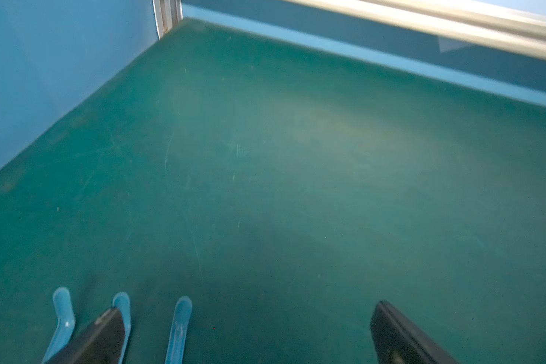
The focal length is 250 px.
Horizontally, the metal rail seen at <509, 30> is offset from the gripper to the right.
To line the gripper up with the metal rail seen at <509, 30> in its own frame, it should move 309 mm to the right and 83 mm up.
